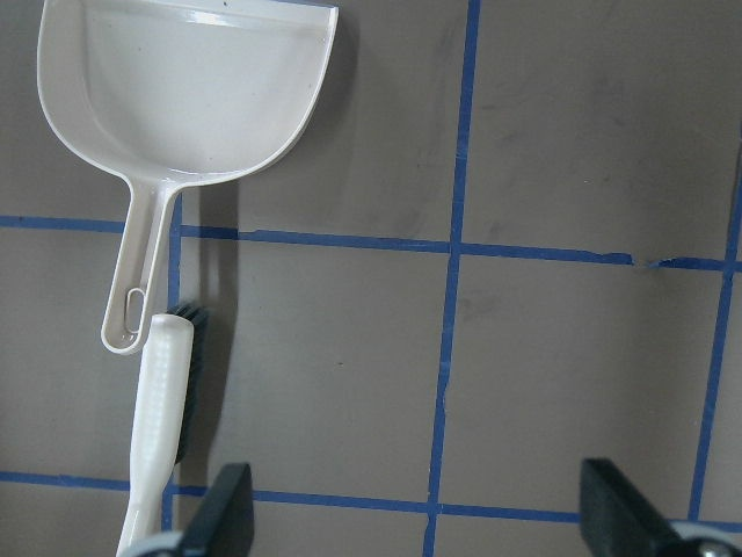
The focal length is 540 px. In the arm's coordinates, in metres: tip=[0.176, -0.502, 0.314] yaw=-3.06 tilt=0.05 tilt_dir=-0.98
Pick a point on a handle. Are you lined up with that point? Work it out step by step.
Handle: pixel (124, 331)
Going straight down, the gripper lands at: (398, 328)
Offset right in the picture ≈ -0.213 m
Offset up in the picture ≈ 0.009 m
Picture right, in the arm's axes = (cos(yaw), sin(yaw)) = (cos(-3.06), sin(-3.06)) = (-0.997, -0.082)
Picture up, in the arm's axes = (-sin(yaw), cos(yaw)) = (0.082, -0.997)
Move = offset right · picture right + offset up · picture up = -0.213 · (-0.997, -0.082) + 0.009 · (0.082, -0.997) = (0.213, 0.008) m
Target = tip + move = (0.176, -0.502) + (0.213, 0.008) = (0.389, -0.494) m
Distance to move = √(0.213² + 0.008²) = 0.213 m
Lined up (within 0.02 m)? 0.213 ≥ 0.02, so no
